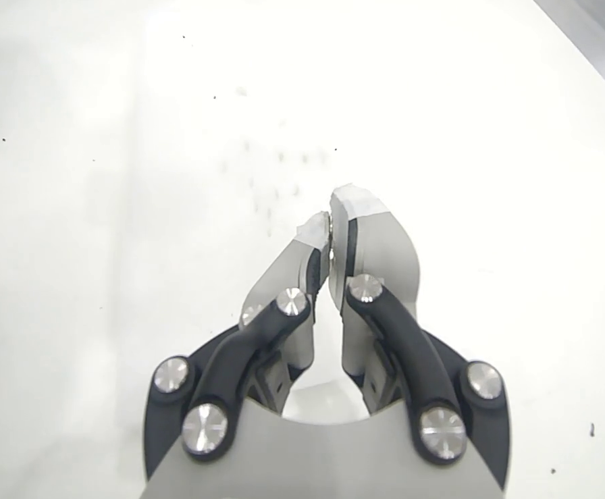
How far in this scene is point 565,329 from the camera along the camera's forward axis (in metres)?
0.21

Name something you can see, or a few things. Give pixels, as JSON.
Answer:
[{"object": "key", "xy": [332, 248]}]

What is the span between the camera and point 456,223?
0.746 feet

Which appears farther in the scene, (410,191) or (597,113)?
(597,113)

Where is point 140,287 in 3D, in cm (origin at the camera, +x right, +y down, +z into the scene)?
(-8.9, 2.0, 18.3)

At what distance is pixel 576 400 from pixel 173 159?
303mm

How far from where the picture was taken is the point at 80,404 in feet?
0.54

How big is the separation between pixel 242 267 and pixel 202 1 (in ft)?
0.82

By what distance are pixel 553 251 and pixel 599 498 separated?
0.16 m

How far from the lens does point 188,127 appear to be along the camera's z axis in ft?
0.71

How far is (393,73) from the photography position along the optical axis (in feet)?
0.88

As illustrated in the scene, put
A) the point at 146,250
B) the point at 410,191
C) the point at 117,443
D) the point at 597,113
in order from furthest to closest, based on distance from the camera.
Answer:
the point at 597,113
the point at 410,191
the point at 146,250
the point at 117,443

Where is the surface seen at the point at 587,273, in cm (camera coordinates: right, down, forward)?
(21.6, 1.9, 23.2)

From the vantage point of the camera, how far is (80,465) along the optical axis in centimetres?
15.6

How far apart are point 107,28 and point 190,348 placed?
25.7 cm

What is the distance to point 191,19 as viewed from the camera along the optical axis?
25.1 centimetres

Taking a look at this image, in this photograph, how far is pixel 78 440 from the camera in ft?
0.52

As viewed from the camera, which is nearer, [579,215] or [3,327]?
[3,327]
